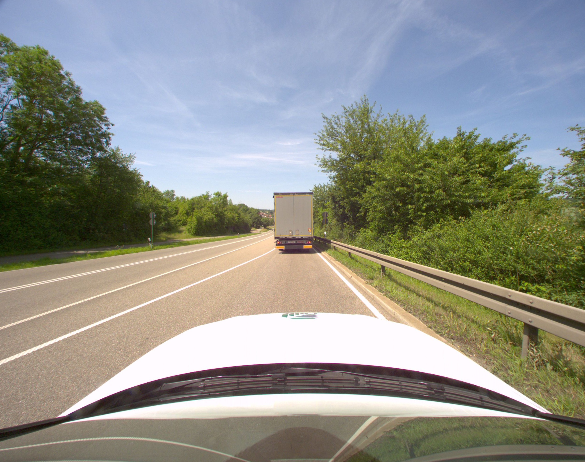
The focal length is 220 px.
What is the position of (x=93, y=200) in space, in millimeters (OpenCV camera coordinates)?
(-20390, -2921, 21990)

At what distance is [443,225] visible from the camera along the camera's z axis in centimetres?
805

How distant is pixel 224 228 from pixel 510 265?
69.8 m

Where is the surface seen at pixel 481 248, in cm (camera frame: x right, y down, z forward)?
(486, 50, 576)

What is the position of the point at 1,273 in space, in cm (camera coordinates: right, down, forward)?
(-1183, 172, 877)

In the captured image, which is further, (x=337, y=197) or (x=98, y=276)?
(x=337, y=197)

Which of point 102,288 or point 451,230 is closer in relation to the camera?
point 102,288

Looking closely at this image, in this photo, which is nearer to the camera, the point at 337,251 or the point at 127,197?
the point at 337,251

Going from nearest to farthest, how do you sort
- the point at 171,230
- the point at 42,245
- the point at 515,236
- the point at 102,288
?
the point at 515,236 < the point at 102,288 < the point at 42,245 < the point at 171,230

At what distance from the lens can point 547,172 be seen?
10.8ft

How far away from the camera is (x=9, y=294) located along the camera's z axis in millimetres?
5683

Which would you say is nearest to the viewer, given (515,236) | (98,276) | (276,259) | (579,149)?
(579,149)

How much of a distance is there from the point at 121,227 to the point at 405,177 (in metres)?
30.9

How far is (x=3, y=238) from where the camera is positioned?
15.4m

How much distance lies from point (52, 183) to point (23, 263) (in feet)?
31.3

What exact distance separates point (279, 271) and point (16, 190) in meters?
27.4

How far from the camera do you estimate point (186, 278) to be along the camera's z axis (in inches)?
284

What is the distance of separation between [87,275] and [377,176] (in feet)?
41.6

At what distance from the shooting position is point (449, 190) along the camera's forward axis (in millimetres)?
8427

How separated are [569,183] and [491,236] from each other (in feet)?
6.33

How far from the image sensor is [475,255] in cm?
600

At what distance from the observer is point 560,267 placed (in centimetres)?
377

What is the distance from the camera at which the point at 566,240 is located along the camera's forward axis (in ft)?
16.6
